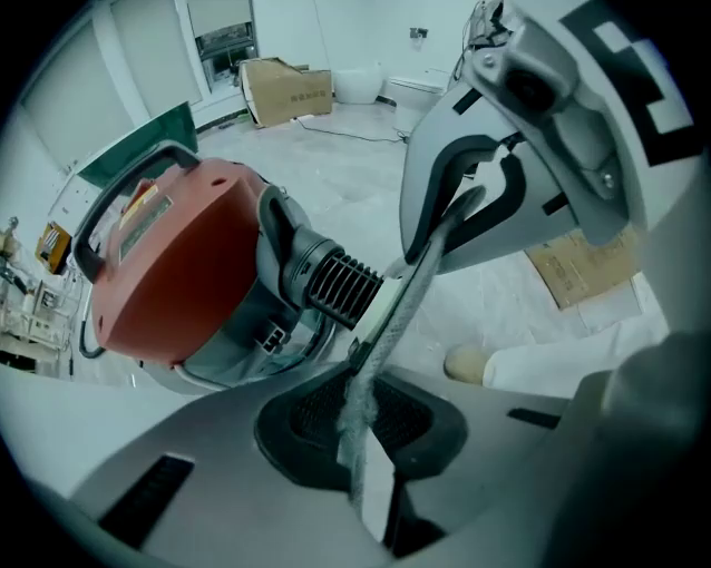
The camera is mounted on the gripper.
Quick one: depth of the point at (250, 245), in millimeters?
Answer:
100 mm
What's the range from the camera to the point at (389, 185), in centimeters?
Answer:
76.3 cm
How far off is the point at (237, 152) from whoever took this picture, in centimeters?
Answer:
90.6 cm
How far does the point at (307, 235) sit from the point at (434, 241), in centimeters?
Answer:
8.6 cm
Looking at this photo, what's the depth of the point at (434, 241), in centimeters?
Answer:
9.7 cm
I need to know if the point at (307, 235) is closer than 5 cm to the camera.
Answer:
no
